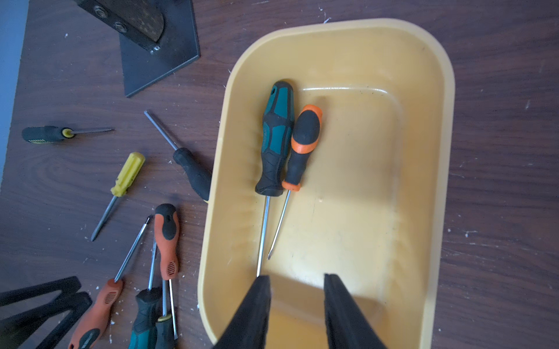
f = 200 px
To face the orange-and-black screwdriver near (309, 120) head-on, the hand should translate 18 mm right and 49 mm up.
To face the orange screwdriver near (90, 330) head-on, the hand should translate 266 mm left and 199 mm down.
To face the green screwdriver near (148, 298) head-on, the hand should translate 174 mm left and 146 mm down.
To face the teal-and-black screwdriver near (278, 119) head-on, the hand should translate 11 mm left and 49 mm up.
Along the gripper's pointing direction, the teal-and-black screwdriver near (278, 119) lies ahead of the fingertips by 129 mm.
Looking down the gripper's axis, the fingertips are behind the orange screwdriver near (90, 330) by 82 mm.
